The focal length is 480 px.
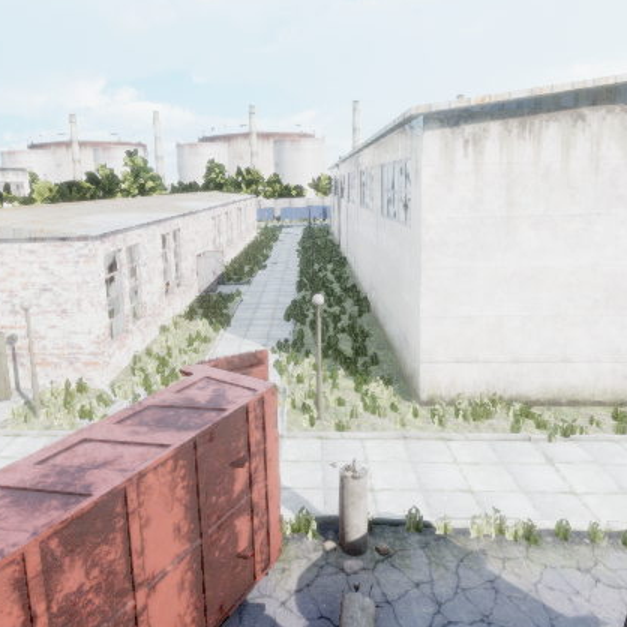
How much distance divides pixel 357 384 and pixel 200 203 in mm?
23452

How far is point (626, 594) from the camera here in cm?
836

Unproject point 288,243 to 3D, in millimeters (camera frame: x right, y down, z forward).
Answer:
(-2807, -7649, 51018)

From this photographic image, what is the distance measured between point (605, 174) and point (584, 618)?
993 centimetres

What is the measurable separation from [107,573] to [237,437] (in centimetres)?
240

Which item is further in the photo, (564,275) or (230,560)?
(564,275)

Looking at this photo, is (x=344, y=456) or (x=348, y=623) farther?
(x=344, y=456)

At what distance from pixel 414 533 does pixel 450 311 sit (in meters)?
6.10

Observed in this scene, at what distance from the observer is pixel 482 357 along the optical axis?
14001 mm

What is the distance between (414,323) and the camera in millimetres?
14427

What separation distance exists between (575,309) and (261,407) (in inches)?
390

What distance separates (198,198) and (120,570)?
3752 cm

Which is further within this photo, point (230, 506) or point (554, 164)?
point (554, 164)

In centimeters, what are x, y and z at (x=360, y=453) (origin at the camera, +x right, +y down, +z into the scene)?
(104, 323, 1197)

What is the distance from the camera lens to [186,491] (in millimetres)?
6432

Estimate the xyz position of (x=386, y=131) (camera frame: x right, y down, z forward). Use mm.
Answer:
(2351, -6024, 15460)

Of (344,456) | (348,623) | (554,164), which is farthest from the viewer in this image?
(554,164)

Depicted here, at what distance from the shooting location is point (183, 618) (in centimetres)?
672

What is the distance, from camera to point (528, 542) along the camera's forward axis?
9.34 meters

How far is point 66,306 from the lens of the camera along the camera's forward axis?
14.7 metres

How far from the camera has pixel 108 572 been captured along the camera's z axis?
5456mm

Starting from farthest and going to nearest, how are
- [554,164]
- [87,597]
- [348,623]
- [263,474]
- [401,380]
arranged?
[401,380], [554,164], [263,474], [348,623], [87,597]

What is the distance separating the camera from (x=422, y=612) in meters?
7.89
